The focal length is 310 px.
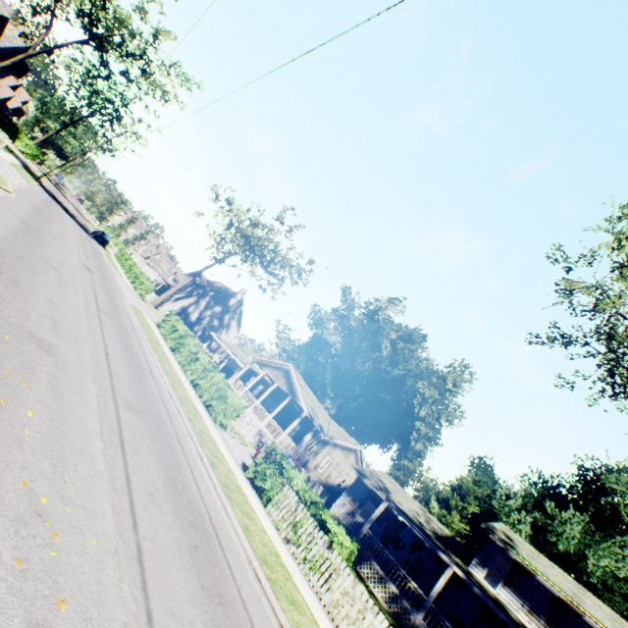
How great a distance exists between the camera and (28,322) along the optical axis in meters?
7.29

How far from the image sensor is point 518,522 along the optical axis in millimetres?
36281

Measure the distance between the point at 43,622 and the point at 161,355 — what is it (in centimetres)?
1620

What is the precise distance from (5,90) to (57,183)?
19.4 meters

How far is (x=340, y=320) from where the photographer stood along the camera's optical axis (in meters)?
72.1

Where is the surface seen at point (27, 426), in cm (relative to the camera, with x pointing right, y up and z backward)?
(-427, -168, -468)

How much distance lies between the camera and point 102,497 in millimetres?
4875

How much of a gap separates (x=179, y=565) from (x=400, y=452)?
62.2 meters

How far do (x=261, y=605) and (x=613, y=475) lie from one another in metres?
46.0

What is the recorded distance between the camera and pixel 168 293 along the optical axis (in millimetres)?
40844

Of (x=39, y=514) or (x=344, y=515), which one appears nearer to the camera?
(x=39, y=514)

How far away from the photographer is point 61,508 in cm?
406

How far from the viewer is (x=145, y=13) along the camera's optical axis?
27438 millimetres

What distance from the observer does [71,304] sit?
11.1 meters

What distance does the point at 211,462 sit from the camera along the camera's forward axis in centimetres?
1058

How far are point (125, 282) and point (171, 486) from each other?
3140 centimetres

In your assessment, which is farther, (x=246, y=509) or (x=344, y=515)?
(x=344, y=515)

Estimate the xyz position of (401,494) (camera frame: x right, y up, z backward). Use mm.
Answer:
(8181, -16773, -29250)

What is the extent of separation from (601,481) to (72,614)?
4986cm

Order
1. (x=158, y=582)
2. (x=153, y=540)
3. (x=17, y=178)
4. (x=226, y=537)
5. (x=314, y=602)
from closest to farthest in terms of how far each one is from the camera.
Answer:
(x=158, y=582) → (x=153, y=540) → (x=226, y=537) → (x=314, y=602) → (x=17, y=178)

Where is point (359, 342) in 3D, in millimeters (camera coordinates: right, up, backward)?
(9364, -5940, -64438)

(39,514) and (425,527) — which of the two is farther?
(425,527)

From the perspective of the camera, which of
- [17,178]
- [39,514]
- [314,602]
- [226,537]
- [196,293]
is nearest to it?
[39,514]
